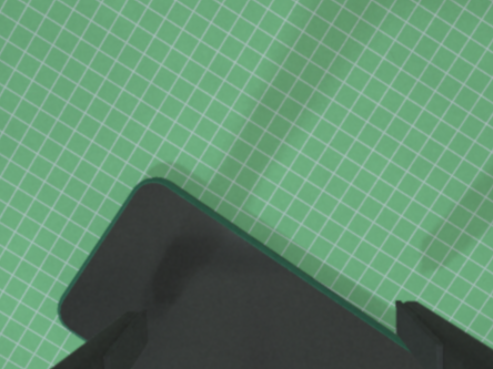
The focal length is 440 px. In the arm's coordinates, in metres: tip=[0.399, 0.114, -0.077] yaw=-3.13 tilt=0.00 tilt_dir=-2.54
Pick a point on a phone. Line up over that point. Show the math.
Phone: at (249, 335)
Where the gripper would land: (270, 310)
Offset right in the image ≈ -0.009 m
Offset up in the image ≈ -0.010 m
Image right, in the arm's axes = (cos(yaw), sin(yaw)) = (cos(-3.13), sin(-3.13)) = (-1.000, -0.012)
Image up, in the arm's axes = (-sin(yaw), cos(yaw)) = (0.012, -1.000)
Move = offset right * image right + offset up * image up = -0.009 * (-1.000, -0.012) + (-0.010) * (0.012, -1.000) = (0.009, 0.010) m
Target = tip + move = (0.399, 0.114) + (0.009, 0.010) = (0.408, 0.124) m
Distance to move = sqrt(0.009^2 + 0.010^2) = 0.013 m
Already lined up (within 0.02 m)? 0.013 < 0.02, so yes
